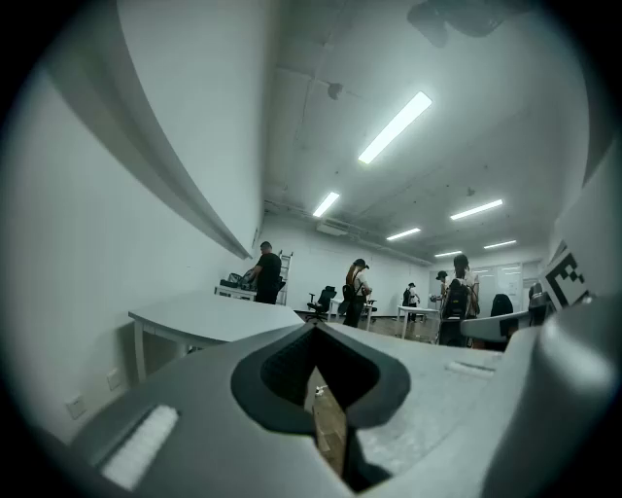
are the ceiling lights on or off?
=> they're on
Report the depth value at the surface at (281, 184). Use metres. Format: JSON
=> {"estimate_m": 3.25}
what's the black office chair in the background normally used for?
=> it's for sitting on, usually while working at a desk.
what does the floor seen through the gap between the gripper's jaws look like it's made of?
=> wood or wood-look planks
